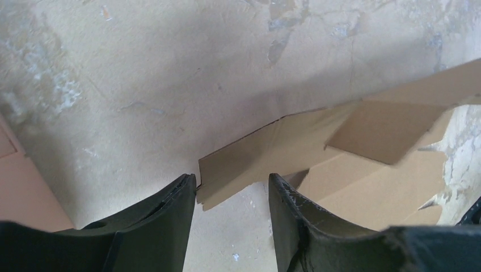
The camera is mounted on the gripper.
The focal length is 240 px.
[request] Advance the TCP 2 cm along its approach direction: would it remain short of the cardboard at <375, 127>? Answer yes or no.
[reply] yes
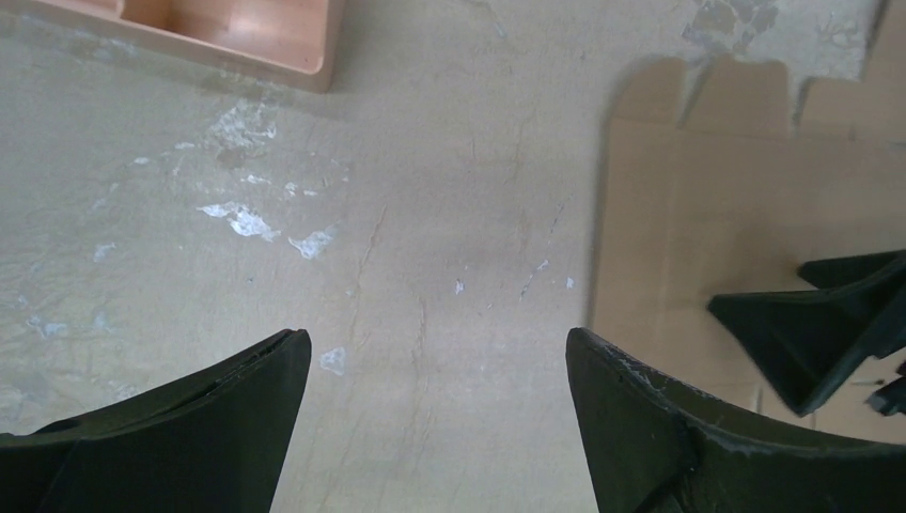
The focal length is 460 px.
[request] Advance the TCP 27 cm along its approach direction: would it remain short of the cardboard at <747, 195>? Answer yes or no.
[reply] no
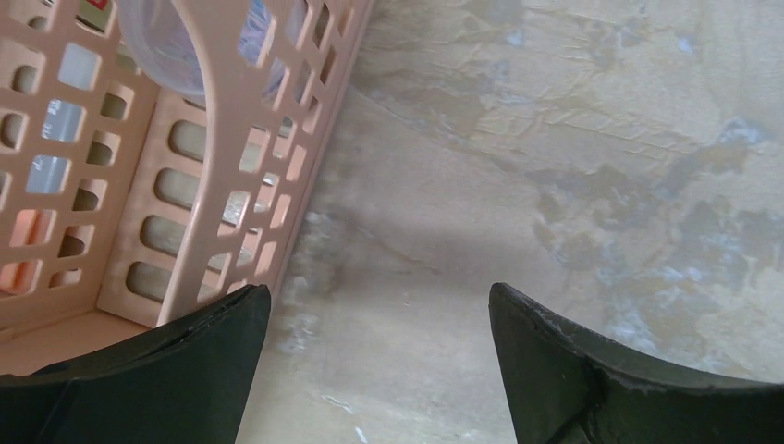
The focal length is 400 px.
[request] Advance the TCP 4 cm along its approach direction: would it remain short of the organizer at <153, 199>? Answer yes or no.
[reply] yes
